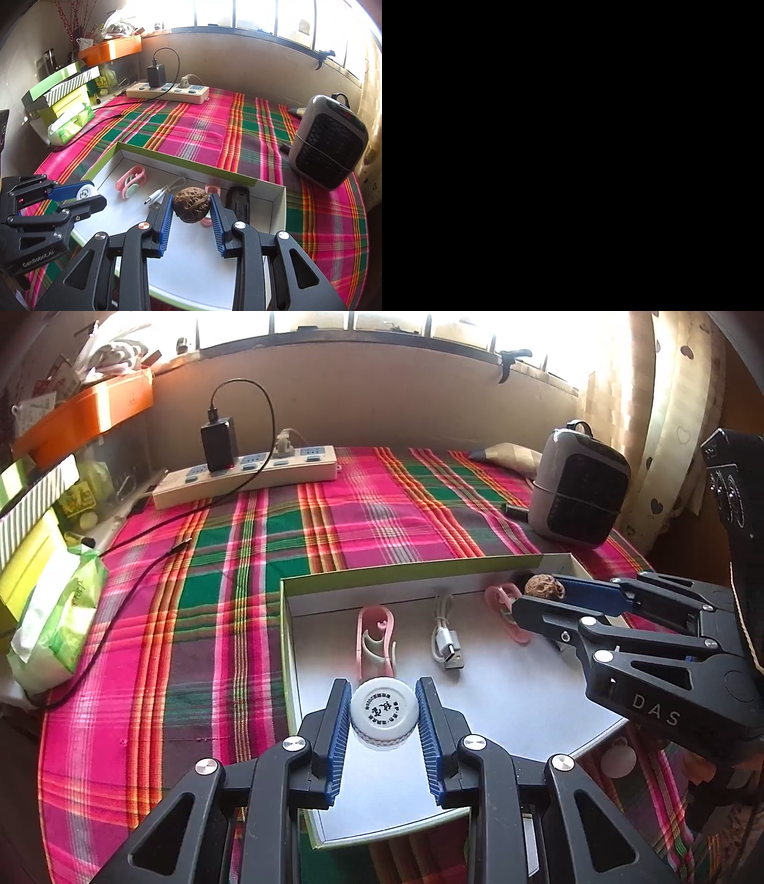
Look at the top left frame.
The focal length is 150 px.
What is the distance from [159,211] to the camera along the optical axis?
94 millimetres

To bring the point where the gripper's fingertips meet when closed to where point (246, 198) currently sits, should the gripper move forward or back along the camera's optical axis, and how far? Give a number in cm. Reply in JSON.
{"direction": "forward", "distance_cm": 2.4}

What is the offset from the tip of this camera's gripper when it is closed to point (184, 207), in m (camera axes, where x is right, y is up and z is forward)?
(-0.005, 0.003, -0.025)

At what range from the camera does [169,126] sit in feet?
0.930

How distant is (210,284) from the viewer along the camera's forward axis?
107 millimetres

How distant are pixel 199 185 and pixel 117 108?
13.14 inches

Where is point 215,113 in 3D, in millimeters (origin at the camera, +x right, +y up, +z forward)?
(58, 106, 319)

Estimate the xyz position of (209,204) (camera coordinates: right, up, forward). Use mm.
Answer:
(15, -34, 110)

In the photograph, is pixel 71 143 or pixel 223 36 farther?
pixel 223 36

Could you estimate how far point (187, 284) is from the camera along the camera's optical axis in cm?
10.8

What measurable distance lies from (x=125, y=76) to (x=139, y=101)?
0.224m

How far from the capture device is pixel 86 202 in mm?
108

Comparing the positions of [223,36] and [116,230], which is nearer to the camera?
[116,230]

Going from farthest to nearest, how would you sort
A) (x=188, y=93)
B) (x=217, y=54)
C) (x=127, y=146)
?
(x=217, y=54), (x=188, y=93), (x=127, y=146)

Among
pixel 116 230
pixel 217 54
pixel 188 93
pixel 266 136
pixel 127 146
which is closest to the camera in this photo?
pixel 116 230

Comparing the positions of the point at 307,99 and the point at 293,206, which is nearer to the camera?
the point at 293,206

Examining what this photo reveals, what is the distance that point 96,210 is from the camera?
118 millimetres

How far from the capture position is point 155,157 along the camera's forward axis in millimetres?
192

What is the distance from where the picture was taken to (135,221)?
15.6cm

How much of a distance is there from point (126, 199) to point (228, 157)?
0.162 m

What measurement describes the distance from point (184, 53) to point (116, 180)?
0.497 m

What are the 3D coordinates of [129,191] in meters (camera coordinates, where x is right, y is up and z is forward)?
(-0.077, -0.039, 0.172)

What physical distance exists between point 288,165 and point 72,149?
43.5 cm

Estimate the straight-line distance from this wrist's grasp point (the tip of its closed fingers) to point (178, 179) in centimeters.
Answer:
6.1

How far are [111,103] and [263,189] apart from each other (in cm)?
46.5

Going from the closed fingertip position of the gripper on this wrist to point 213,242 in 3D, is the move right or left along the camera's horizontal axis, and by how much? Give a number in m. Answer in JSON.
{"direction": "right", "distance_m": 0.024}

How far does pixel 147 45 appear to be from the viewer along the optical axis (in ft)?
1.475
